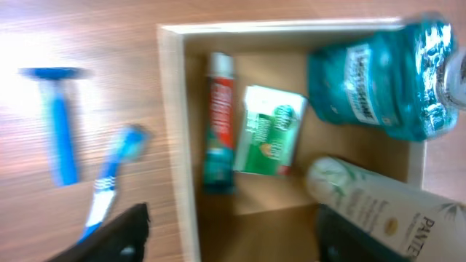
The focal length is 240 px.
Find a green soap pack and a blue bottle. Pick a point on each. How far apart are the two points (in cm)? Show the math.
Green soap pack: pixel (274, 106), depth ≈ 23.3 cm
Blue bottle: pixel (387, 79), depth ≈ 15.3 cm
Difference in the image plane ≈ 6.2 cm
Depth difference = 23.3 - 15.3 = 8.0 cm
Distance = √(difference in the image plane² + depth difference²) = √(6.2² + 8.0²) = 10.1 cm
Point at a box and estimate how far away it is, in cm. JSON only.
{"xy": [251, 225], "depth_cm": 25.9}
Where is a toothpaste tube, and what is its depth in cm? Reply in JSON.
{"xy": [219, 157], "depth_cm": 24.3}
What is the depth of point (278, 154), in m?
0.24
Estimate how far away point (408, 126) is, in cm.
15.1
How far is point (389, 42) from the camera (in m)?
0.15
